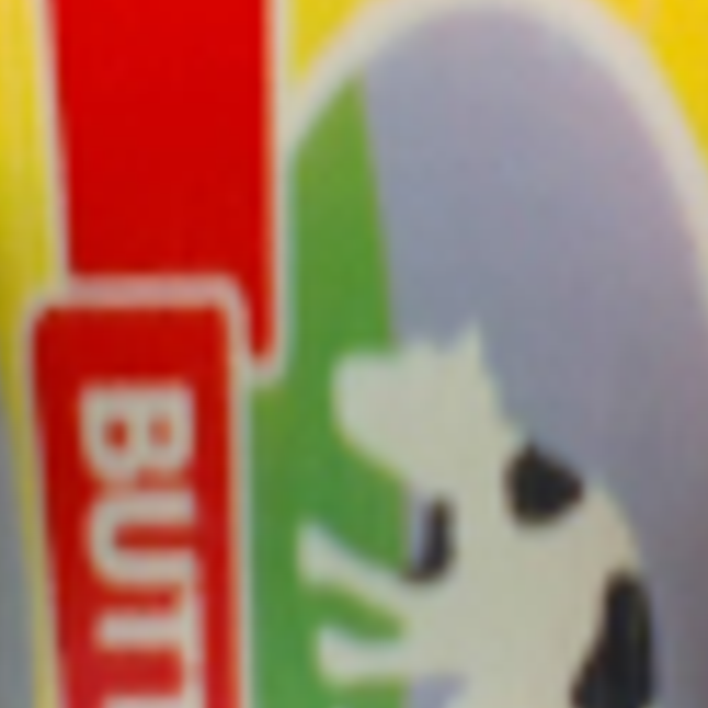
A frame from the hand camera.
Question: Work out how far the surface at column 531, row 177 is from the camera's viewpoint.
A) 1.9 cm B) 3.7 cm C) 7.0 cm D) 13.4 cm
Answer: C

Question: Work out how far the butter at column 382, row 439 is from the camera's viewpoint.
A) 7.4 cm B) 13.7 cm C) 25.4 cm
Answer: A

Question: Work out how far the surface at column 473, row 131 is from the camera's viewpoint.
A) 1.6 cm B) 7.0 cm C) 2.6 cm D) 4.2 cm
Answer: B

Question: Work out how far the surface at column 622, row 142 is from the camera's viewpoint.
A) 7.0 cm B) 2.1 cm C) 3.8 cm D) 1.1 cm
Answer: A

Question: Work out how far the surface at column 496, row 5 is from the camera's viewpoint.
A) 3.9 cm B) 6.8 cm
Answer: B

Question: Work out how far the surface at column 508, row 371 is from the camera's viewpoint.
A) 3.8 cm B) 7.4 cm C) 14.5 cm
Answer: B

